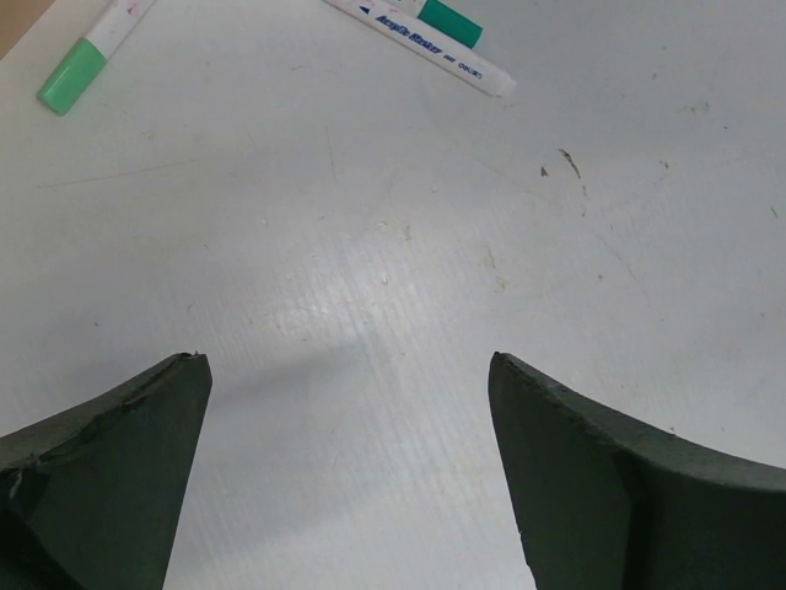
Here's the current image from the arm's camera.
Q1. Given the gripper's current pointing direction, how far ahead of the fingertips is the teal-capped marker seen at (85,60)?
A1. 13.1 centimetres

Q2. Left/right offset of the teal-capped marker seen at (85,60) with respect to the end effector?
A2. 10.8 centimetres left

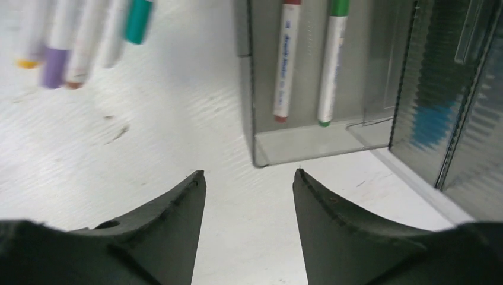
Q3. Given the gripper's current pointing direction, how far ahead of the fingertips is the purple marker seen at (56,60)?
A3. 7.4 centimetres

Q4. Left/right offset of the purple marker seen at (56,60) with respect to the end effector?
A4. 13.3 centimetres left

